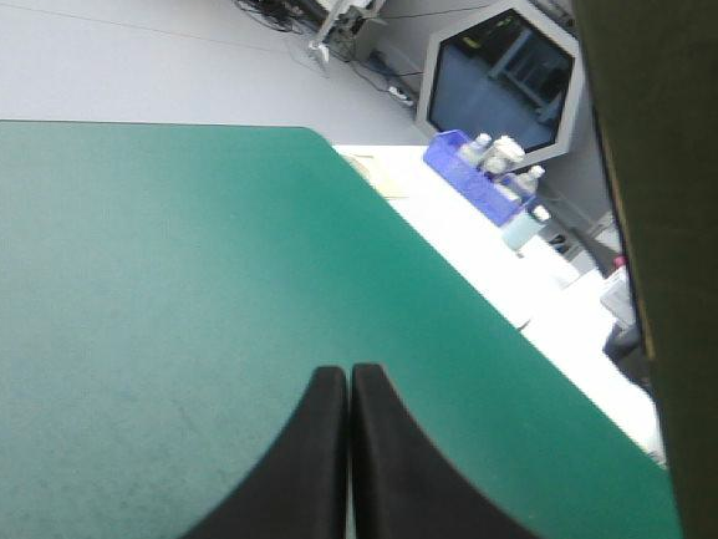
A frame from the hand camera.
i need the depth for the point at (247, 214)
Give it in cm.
Approximately 61.2 centimeters.
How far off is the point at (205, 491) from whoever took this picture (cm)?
Approximately 37.4 centimeters.
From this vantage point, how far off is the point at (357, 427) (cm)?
I'd say 9.7 centimeters.
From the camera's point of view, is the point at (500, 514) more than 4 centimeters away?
Yes
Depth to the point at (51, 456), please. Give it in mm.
Roughly 332 millimeters from the viewpoint.
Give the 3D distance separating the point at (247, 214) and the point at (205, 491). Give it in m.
Straight line: 0.303 meters.
